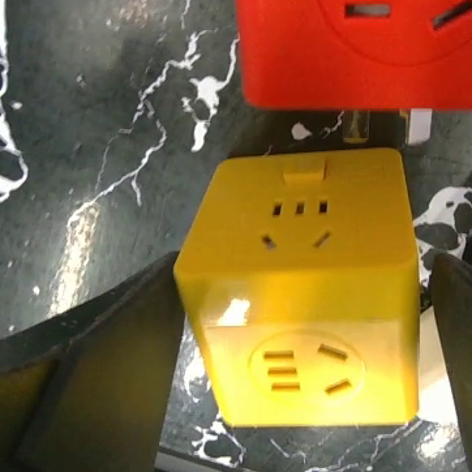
grip width for the yellow socket cube (cm)	6
lens-to-yellow socket cube distance (cm)	12
